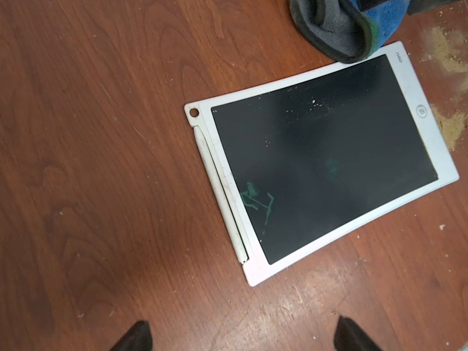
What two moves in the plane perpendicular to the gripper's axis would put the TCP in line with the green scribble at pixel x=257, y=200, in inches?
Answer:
It's 0.4 in to the right and 1.0 in down in the gripper's frame.
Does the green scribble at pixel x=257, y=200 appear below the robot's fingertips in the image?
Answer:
No.
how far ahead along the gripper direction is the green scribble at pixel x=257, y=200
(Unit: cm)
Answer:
13.3 cm along the approach axis.
